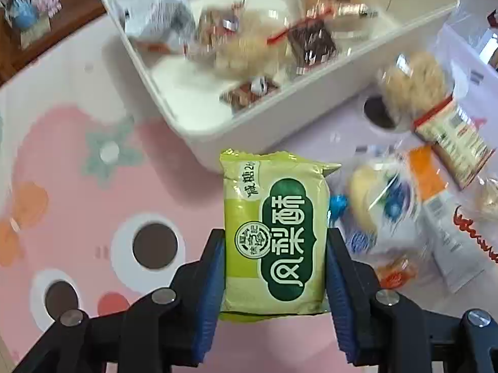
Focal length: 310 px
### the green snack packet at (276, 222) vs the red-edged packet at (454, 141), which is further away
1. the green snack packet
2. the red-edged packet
2

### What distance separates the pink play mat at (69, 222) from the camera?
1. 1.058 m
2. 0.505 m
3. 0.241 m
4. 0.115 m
3

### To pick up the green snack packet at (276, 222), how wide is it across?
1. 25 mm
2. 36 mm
2

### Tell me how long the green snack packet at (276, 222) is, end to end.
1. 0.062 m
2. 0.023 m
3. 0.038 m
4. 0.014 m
1

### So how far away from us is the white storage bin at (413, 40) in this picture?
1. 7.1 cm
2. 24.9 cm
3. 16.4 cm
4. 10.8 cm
2

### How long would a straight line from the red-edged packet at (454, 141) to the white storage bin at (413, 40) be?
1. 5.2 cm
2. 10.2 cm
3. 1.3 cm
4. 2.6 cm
2

